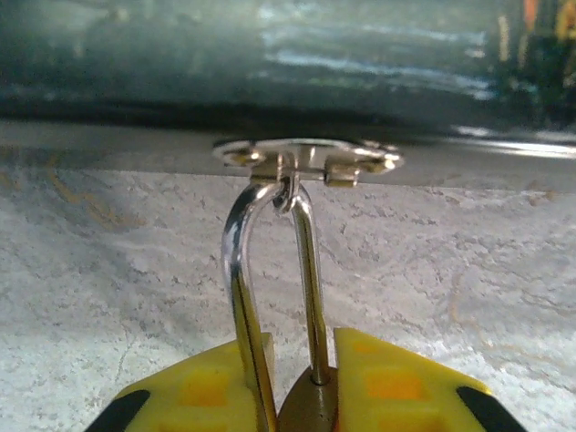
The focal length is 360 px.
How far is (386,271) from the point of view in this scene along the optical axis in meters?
0.123

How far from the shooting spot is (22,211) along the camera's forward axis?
10.7 centimetres

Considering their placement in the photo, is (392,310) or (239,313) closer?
(239,313)

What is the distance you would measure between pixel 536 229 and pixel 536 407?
67 mm

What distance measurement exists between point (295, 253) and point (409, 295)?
0.043 metres

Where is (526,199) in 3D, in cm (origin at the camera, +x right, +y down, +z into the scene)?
(8.7, -0.6, 13.0)

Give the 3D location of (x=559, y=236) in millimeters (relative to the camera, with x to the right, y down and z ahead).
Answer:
(101, 8, 132)

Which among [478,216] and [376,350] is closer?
[376,350]

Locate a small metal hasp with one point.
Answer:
(308, 155)

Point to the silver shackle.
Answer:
(237, 235)

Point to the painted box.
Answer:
(272, 53)

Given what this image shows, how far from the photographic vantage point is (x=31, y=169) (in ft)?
0.353

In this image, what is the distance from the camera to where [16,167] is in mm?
107

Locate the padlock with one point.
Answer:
(310, 410)

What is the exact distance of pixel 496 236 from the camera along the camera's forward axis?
12.9cm

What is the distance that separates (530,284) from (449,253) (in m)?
0.035

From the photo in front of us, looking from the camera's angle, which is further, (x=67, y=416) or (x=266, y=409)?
(x=67, y=416)

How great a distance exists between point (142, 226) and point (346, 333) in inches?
2.75

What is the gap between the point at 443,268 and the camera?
126 mm

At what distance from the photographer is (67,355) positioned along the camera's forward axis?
0.110 meters

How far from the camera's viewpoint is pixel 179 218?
0.373 ft
